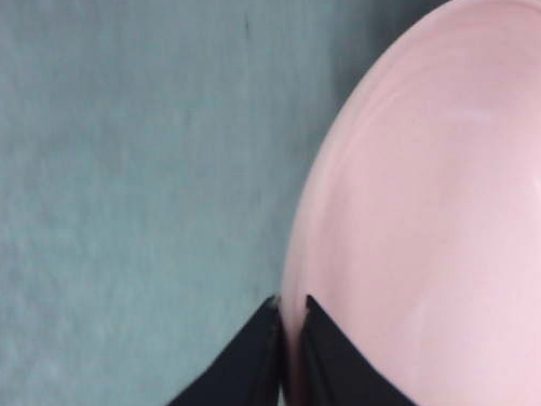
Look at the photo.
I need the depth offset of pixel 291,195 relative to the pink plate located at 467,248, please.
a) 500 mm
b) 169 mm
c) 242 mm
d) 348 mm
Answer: c
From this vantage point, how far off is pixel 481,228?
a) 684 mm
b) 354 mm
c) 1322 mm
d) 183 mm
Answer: d
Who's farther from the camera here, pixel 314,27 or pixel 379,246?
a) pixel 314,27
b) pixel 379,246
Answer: a
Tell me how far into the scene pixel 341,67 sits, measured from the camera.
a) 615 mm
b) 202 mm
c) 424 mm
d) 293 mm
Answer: c
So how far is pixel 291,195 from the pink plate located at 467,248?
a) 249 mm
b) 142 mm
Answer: a
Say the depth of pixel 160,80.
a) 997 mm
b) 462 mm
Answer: b
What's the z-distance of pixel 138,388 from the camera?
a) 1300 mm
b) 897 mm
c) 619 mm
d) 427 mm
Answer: d
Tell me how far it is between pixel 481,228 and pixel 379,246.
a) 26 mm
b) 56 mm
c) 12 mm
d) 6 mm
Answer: b
